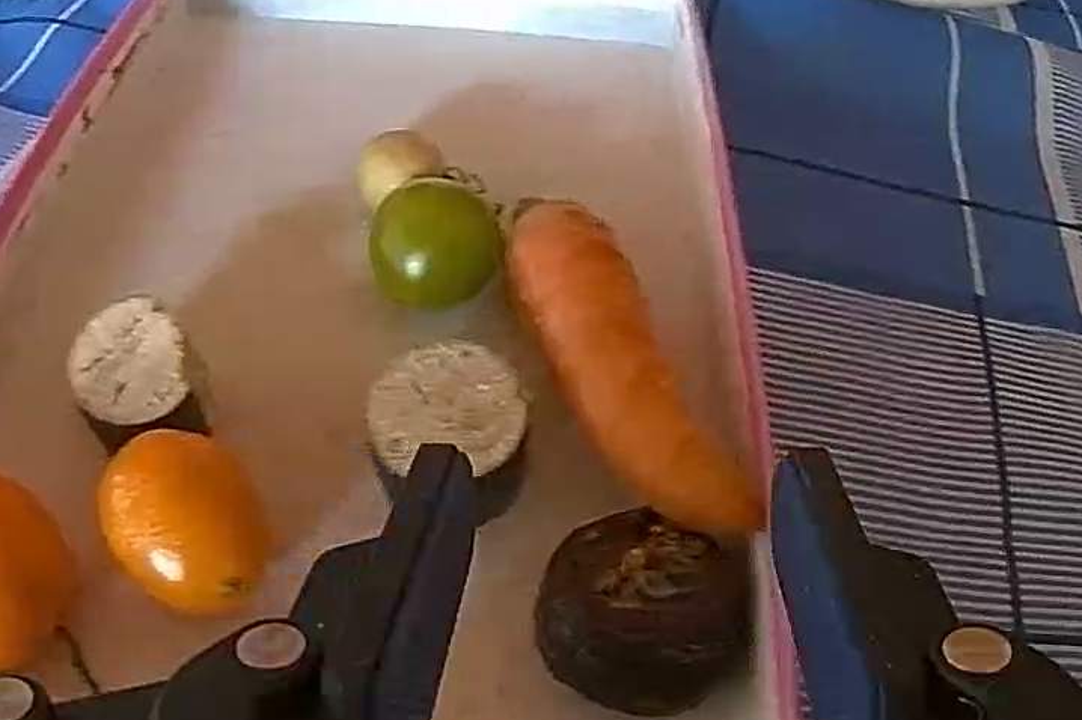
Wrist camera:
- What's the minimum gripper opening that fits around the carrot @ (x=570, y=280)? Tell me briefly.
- Approximately 0.9 in.
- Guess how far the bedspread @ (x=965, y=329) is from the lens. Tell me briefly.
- Roughly 10.1 in from the viewpoint.
